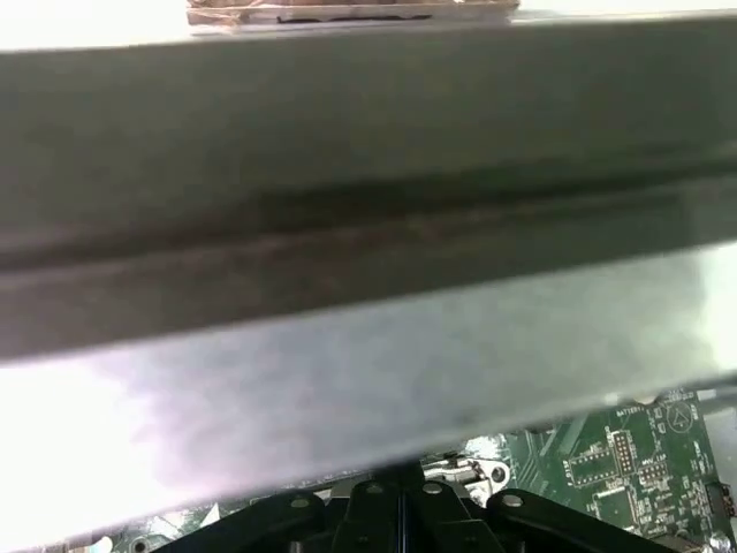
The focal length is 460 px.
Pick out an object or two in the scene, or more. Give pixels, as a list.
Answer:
- broad grey case wall [369, 173]

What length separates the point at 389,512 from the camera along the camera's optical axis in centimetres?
9.6

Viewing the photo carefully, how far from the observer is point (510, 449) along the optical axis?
17.6 centimetres

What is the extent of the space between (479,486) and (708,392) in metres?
0.13

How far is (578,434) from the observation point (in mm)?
182

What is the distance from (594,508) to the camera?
178 mm

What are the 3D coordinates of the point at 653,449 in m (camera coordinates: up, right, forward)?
(-0.069, 0.119, 0.187)

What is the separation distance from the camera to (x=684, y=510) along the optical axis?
0.607 ft

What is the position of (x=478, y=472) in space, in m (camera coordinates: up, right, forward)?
(-0.070, 0.041, 0.168)

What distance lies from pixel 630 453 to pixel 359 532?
0.485 ft

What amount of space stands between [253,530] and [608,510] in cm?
15.4

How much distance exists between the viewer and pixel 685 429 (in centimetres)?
19.1

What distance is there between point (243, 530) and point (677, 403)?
187 millimetres

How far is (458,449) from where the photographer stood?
0.17 meters

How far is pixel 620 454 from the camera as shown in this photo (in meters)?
0.18
